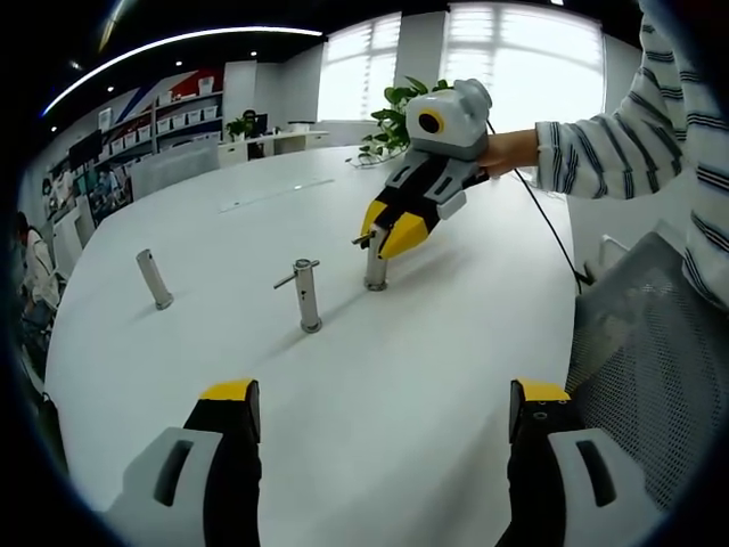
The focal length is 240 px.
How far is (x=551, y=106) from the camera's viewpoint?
4.406 feet

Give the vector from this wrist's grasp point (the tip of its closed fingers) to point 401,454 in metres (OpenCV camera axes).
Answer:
(0.010, 0.049, 0.005)

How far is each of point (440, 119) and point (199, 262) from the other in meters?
0.327

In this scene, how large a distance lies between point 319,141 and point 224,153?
127.1 centimetres

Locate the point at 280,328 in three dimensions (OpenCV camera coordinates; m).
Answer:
(-0.085, 0.043, 0.192)

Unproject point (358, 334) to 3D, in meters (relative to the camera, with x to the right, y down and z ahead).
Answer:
(-0.018, 0.046, 0.197)

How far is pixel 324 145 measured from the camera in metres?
2.851

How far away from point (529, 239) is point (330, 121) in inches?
149.76

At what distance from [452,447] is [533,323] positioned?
0.165 metres

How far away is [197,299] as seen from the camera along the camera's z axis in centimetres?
20.5

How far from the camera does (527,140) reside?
0.727 ft

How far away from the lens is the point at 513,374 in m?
0.170

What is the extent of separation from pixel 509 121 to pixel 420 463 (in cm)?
257.4

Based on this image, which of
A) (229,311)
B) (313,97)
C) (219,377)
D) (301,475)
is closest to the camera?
(301,475)

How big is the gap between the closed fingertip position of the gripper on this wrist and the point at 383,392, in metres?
0.046

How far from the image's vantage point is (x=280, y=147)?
121.10 inches

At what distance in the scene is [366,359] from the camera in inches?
7.00

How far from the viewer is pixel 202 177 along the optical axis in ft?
2.234

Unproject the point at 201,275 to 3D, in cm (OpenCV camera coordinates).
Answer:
(-21.7, -0.5, 23.6)

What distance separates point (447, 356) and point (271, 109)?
5574mm

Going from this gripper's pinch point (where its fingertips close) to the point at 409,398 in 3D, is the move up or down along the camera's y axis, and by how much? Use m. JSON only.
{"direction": "down", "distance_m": 0.025}

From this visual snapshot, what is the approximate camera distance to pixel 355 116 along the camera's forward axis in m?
2.913

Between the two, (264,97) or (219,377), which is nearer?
(219,377)

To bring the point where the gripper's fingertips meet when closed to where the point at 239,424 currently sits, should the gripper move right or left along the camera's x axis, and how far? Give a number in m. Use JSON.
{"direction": "left", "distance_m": 0.054}

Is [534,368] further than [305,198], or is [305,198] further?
[305,198]

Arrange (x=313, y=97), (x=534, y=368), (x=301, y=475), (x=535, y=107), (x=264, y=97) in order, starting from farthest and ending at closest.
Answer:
(x=264, y=97), (x=313, y=97), (x=535, y=107), (x=534, y=368), (x=301, y=475)
